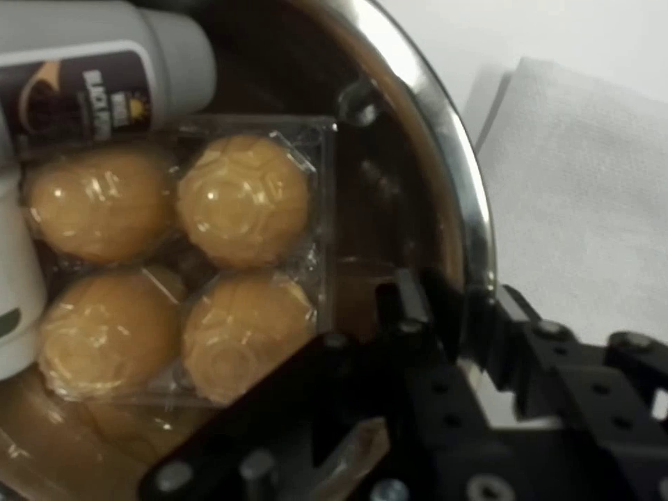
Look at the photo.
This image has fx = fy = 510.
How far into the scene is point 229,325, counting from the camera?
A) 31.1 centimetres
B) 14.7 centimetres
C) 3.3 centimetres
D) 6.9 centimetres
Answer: B
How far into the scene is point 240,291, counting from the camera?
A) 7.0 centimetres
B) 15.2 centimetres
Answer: B
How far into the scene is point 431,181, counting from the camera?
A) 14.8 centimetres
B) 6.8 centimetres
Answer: A
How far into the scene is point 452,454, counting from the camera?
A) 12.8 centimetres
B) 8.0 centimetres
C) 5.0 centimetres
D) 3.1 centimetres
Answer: B
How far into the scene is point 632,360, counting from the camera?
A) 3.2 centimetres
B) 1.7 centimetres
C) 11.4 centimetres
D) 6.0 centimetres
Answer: C
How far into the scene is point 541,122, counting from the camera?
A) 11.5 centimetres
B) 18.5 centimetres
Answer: B
